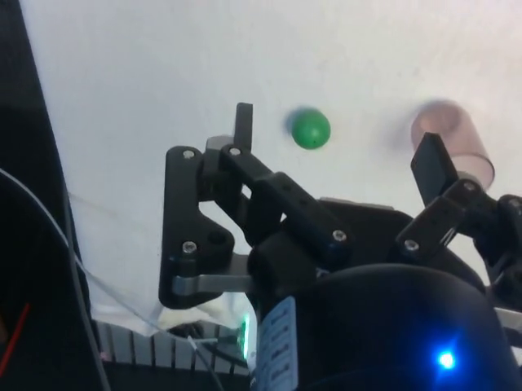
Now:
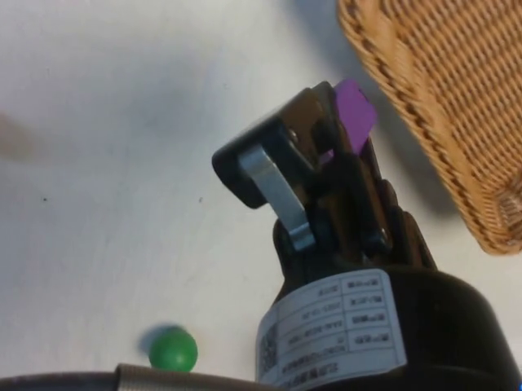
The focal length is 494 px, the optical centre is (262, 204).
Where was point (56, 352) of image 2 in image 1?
[223, 128]
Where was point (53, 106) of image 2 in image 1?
out of view
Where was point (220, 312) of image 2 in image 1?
[350, 97]
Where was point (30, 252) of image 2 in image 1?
[196, 39]
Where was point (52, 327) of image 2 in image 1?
[218, 107]
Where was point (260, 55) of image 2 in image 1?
out of view
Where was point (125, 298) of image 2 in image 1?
[269, 82]
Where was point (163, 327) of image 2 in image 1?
[302, 109]
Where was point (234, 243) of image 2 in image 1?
[359, 27]
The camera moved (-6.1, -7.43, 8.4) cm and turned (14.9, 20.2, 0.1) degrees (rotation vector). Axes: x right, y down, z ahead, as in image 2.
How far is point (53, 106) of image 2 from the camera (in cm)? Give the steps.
In image 1: out of view, so can't triangulate
Estimated depth ≈ 33.5 cm
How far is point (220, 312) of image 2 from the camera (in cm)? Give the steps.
In image 1: (350, 97)
Lens distortion: small
With the camera's turn undone = (350, 97) rotated by (-14.9, -20.2, -0.1) degrees = (173, 228)
Disparity in y = 228 - 312 = -84 px
Pixels from centre = 228 - 204 = 24 px
Depth = (focal length × move down - pixels from centre × move ahead) / disparity = (494 × (-7.43) - 24 × 8.4) / (-84) = (-3670.42 - 201.6) / (-84) = -3872.02 / (-84) = 46.1 cm
